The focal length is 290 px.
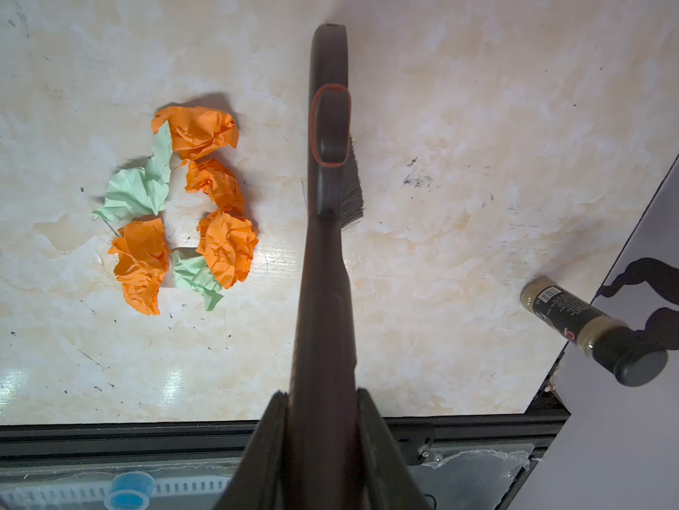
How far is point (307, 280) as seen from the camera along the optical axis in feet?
0.357

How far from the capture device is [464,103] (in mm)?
235

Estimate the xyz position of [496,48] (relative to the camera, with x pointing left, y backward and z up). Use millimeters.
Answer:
(-120, -222, 149)

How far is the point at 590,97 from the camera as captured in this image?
25.5 cm

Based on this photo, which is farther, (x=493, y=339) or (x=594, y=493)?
(x=594, y=493)

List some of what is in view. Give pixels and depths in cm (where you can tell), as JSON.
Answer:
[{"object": "dark brush", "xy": [326, 177]}, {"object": "spice bottle", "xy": [586, 327], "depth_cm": 27.6}]

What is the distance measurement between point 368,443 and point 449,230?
9.57 inches

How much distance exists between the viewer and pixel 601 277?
1.153 ft

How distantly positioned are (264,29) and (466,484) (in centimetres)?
63.0

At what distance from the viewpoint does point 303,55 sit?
0.198 metres

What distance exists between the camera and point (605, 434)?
420 mm

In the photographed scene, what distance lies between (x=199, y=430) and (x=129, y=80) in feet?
1.144

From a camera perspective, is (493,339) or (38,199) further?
(493,339)

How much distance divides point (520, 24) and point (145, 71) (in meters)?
0.276

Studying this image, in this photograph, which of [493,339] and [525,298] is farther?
[493,339]

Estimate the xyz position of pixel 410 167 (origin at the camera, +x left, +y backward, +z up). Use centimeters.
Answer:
(-6.0, -25.0, 7.1)

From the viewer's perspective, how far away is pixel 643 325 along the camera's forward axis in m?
0.383

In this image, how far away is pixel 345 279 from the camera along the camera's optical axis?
0.113 m
